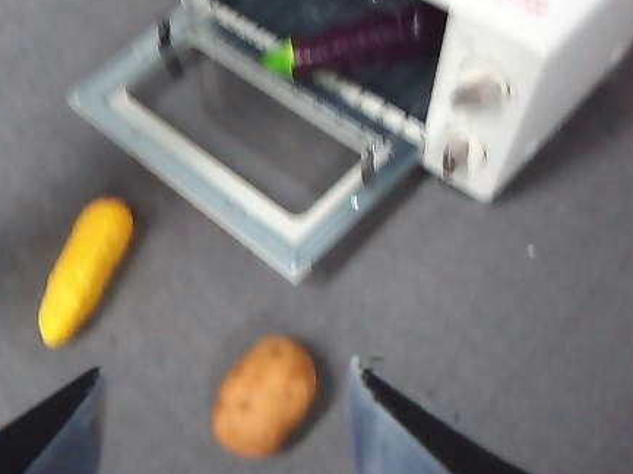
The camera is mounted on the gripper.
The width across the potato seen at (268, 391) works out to 2.4 in.
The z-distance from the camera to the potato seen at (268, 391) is 18.2 in.
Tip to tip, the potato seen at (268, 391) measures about 3.6 in.
